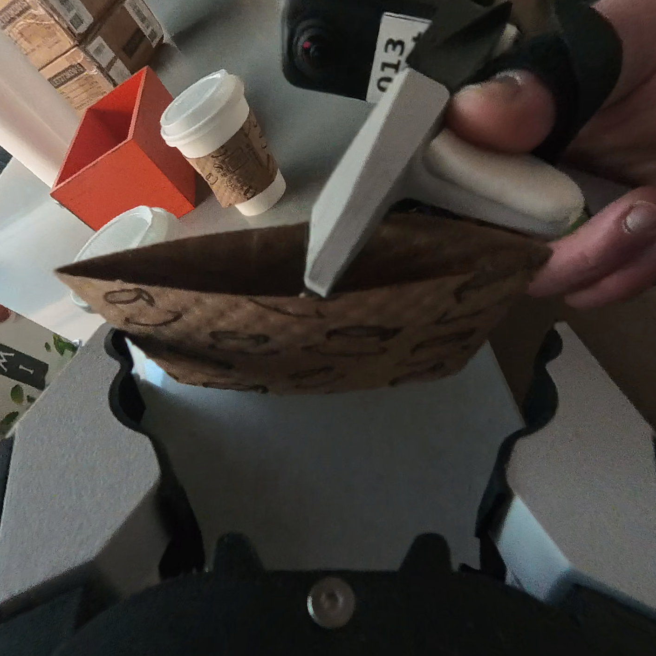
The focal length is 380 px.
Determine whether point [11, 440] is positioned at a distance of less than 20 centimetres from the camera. yes
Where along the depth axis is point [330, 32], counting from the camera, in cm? 17.6 centimetres
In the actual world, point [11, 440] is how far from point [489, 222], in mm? 122 millimetres
